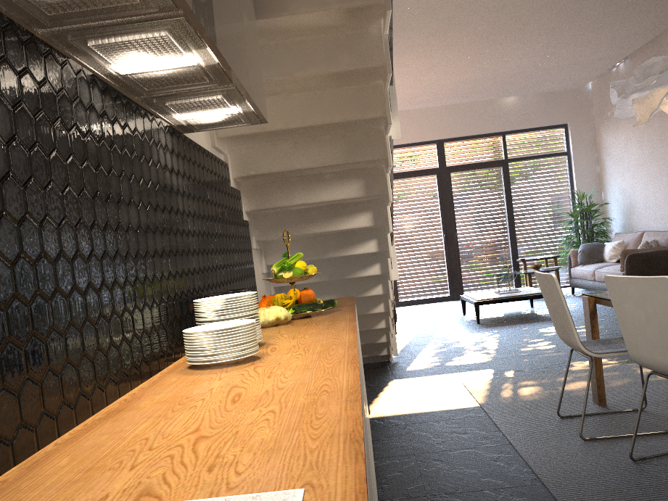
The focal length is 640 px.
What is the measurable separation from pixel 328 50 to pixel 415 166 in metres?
8.94

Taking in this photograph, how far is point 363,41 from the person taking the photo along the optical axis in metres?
2.92

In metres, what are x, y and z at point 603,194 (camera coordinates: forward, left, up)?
(11.41, -4.75, 0.98)

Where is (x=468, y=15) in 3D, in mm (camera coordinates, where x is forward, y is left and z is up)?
(6756, -1388, 2428)

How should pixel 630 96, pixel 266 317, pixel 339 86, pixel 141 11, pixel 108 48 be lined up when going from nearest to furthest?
pixel 141 11 < pixel 108 48 < pixel 266 317 < pixel 339 86 < pixel 630 96

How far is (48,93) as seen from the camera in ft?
4.58

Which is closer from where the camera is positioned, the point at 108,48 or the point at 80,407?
the point at 80,407

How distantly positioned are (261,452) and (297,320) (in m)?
1.90

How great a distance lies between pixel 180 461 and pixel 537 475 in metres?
2.48

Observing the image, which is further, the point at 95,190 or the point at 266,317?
the point at 266,317

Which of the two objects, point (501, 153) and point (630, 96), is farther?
point (501, 153)

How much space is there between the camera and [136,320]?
1.76 meters

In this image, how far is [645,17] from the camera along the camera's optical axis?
24.8 feet

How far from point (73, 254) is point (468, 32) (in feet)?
22.1

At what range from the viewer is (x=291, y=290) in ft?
9.78

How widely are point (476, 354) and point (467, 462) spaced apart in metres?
3.00

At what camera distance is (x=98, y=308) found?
1.51m

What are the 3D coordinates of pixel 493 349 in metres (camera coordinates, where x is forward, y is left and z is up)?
(6.39, -1.59, -0.99)

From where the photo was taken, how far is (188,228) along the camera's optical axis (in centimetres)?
245

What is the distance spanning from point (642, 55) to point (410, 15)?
4727 millimetres

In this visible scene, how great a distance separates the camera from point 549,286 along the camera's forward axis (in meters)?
3.55

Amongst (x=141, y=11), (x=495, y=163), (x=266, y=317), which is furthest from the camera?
(x=495, y=163)

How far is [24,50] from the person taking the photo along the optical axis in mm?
1314
